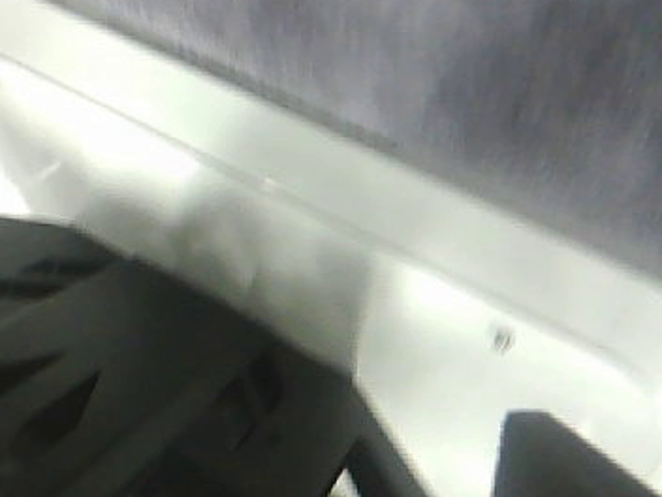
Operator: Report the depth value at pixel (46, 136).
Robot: About 8.4 inches from the camera.
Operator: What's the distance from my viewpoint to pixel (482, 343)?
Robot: Its depth is about 7.6 inches.
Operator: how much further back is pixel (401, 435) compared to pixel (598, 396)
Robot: Estimated 1.2 inches.
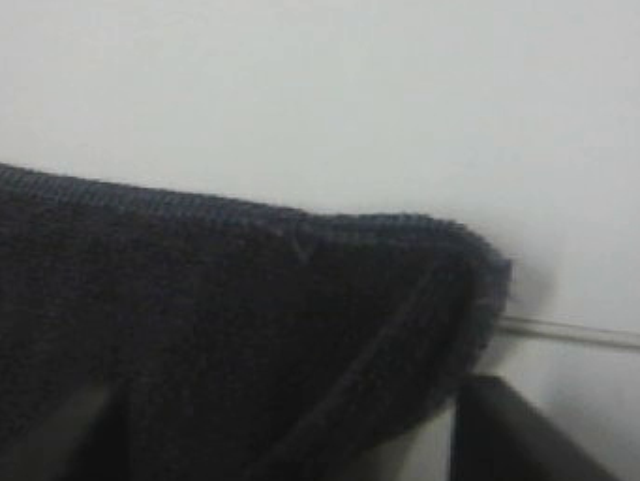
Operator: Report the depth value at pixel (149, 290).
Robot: About 7.1 inches from the camera.
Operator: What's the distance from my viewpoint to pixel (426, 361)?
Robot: Its depth is about 6.3 inches.
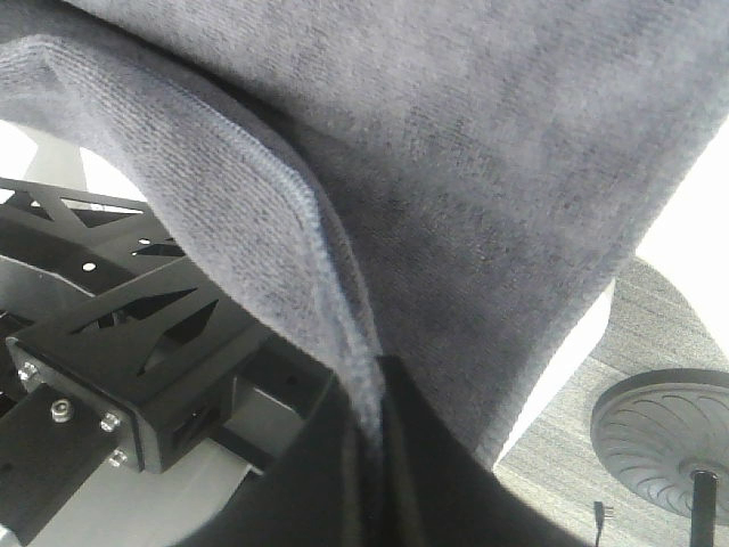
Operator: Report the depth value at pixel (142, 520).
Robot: About 12.7 inches from the camera.
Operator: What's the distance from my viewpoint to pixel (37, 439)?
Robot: Its depth is about 10.0 inches.
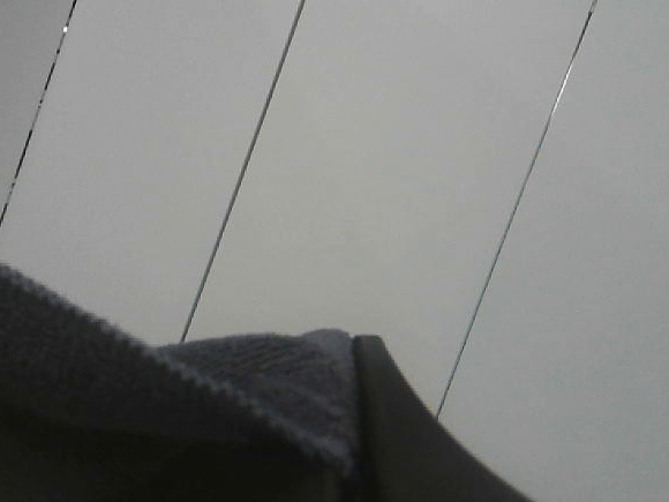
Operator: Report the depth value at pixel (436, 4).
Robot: About 26.0 inches from the camera.
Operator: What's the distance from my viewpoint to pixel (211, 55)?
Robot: Its depth is about 26.9 inches.
